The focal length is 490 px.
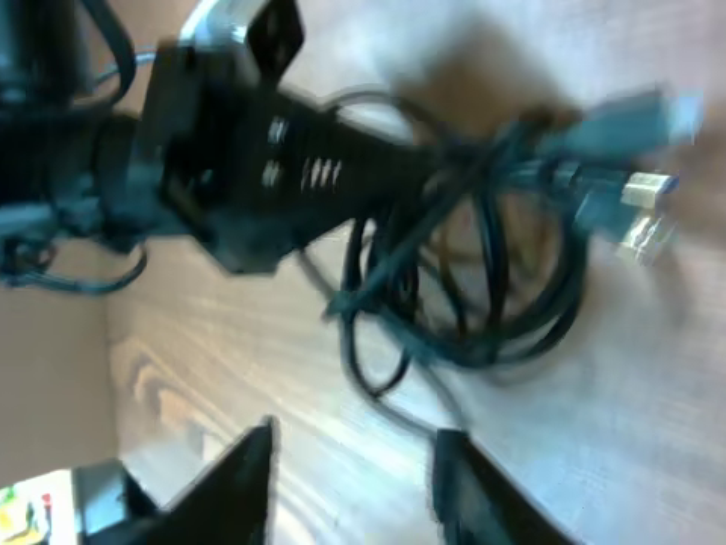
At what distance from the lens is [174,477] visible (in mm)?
636

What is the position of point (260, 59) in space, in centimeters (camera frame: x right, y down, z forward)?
(-5.0, -10.3, 23.6)

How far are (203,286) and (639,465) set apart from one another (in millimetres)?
417

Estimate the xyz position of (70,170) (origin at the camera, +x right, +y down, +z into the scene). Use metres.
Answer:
(-0.121, -0.042, 0.201)

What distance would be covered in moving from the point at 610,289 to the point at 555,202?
5.4 centimetres

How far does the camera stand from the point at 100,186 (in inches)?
7.89

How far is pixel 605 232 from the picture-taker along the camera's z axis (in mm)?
178

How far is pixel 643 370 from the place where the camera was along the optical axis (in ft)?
0.686

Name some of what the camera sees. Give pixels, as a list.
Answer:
- cables [487, 288]

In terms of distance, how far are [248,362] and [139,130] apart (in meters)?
0.314

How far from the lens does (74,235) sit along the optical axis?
21.9 cm

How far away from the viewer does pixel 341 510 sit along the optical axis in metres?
0.376

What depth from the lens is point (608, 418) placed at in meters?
0.222

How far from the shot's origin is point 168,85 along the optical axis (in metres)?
0.181

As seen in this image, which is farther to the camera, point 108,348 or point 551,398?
point 108,348

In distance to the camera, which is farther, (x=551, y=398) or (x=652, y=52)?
(x=551, y=398)

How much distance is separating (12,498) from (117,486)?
1.230ft

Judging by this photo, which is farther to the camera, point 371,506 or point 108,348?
point 108,348
